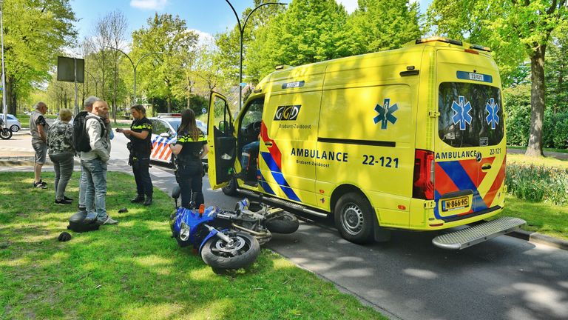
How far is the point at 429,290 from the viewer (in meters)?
3.86

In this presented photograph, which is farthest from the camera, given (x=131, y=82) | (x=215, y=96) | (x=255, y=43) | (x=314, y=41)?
(x=131, y=82)

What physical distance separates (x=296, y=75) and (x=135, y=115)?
2.99 m

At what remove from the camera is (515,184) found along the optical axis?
796 cm

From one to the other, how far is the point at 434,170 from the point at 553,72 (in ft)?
124

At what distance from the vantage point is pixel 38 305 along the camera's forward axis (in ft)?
10.5

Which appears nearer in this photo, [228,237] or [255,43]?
[228,237]

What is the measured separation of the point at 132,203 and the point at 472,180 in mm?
5723

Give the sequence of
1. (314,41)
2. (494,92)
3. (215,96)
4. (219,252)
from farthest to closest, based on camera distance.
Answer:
(314,41) → (215,96) → (494,92) → (219,252)

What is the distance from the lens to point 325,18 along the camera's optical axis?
29.1 m

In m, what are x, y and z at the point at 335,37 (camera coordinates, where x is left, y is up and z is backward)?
(-3.91, 9.32, -28.09)

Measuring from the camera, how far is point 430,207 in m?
4.30

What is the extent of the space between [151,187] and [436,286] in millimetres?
5151

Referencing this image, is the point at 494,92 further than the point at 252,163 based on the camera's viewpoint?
No

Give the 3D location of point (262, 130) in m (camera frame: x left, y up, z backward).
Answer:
(0.40, 0.53, -6.74)

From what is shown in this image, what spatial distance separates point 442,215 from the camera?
14.5 ft

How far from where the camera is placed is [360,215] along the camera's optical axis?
201 inches

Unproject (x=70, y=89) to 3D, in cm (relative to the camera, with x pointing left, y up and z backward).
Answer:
(2907, 962, -5028)

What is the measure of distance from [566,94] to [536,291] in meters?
35.1

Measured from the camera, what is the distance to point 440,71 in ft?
14.3

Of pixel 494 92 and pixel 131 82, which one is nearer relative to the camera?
pixel 494 92

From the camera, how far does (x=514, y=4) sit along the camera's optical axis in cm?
1361

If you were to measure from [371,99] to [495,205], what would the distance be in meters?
2.33
